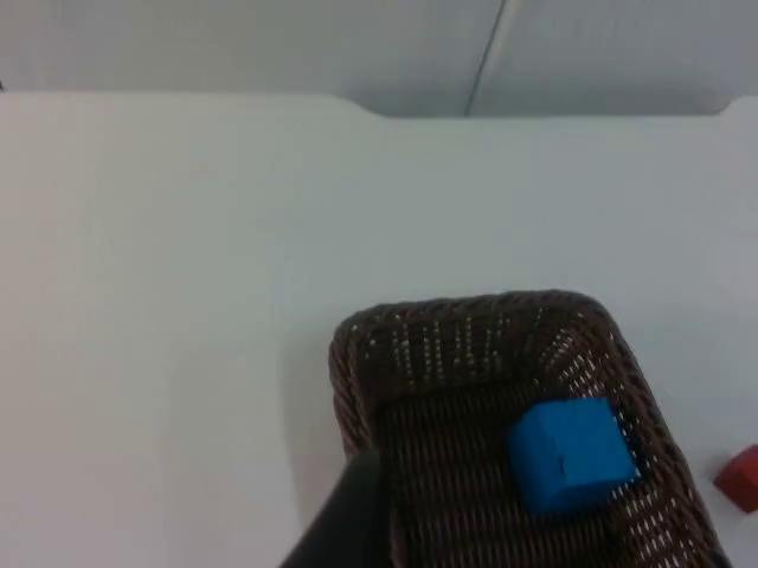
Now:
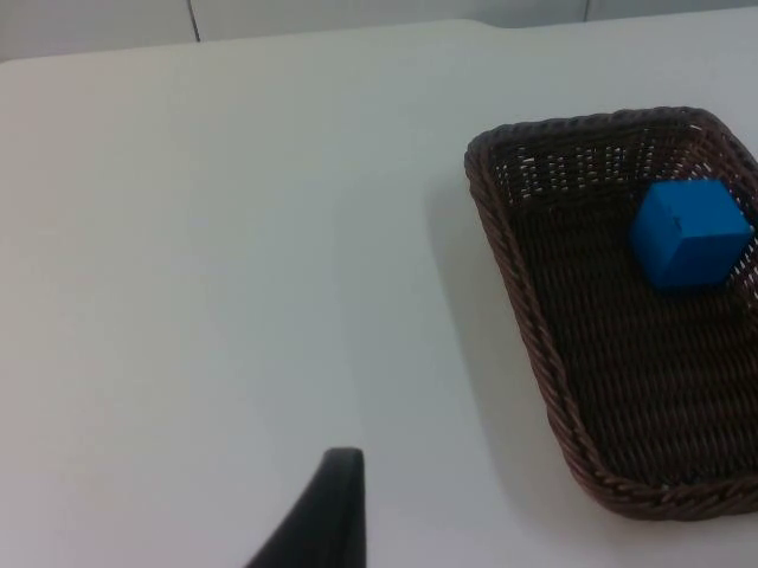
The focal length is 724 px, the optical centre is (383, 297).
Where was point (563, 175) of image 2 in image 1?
[438, 357]
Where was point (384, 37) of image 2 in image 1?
[240, 116]
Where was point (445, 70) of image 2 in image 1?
[311, 174]
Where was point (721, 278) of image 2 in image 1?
[597, 500]
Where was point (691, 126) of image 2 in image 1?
[577, 314]
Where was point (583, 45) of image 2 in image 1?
[464, 153]
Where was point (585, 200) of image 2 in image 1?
[460, 382]
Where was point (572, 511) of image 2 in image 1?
out of view
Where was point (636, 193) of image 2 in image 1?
[514, 373]
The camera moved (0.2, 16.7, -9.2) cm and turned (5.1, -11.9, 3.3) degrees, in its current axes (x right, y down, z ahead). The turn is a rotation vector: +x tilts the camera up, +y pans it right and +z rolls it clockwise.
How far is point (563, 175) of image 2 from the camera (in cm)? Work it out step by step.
In image 1: (438, 357)
Lens distortion: small
Without the rotation = (438, 357) rotated by (-5.1, 11.9, -3.3) degrees = (601, 418)
Parallax in y = 418 - 175 = 243 px
Pixels from centre = 418 - 297 = 121 px
Depth = (focal length * move down - pixels from centre * move ahead) / parallax = (724 * 16.7 - 121 * (-9.2)) / 243 = (12090.8 - (-1113.2)) / 243 = 13204 / 243 = 54.3 cm
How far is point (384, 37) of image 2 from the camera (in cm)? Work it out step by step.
In image 1: (240, 116)
Lens distortion: small
Without the rotation = (240, 116) rotated by (-5.1, 11.9, -3.3) degrees = (385, 190)
Parallax in y = 190 - 37 = 153 px
Pixels from centre = 190 - 297 = -107 px
Depth = (focal length * move down - pixels from centre * move ahead) / parallax = (724 * 16.7 - (-107) * (-9.2)) / 153 = (12090.8 - 984.4) / 153 = 11106.4 / 153 = 72.6 cm
